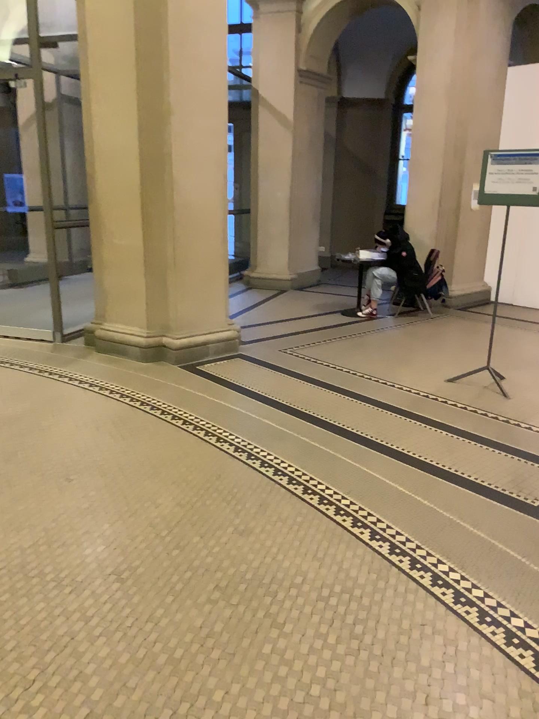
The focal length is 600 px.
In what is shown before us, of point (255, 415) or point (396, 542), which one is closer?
point (396, 542)

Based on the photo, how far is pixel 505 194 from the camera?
176 inches

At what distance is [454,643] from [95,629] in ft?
4.11

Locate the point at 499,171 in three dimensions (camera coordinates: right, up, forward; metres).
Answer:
(1.73, 1.35, 4.45)

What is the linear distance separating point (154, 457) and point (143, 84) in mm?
3122

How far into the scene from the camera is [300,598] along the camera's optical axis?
2277 millimetres

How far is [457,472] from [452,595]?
1095mm

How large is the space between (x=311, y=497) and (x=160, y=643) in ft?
3.87

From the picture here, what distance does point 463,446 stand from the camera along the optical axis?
11.9 feet

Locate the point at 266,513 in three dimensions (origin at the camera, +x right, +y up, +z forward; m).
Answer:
(-0.01, -0.78, 2.86)

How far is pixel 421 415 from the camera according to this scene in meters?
4.11

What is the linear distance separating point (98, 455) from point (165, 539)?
988 mm

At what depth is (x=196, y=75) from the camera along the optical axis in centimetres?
484

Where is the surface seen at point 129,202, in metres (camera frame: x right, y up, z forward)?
(-1.16, 1.24, 4.95)

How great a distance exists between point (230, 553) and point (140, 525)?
47cm

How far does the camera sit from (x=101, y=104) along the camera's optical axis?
4.95 meters

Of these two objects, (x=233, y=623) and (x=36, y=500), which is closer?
(x=233, y=623)

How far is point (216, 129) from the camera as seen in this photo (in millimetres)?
4980

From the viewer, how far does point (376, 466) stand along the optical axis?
11.1ft

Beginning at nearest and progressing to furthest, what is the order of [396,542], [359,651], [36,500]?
[359,651] < [396,542] < [36,500]

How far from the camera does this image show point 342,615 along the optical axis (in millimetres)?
2189

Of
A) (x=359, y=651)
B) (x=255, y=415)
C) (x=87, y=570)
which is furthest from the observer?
(x=255, y=415)
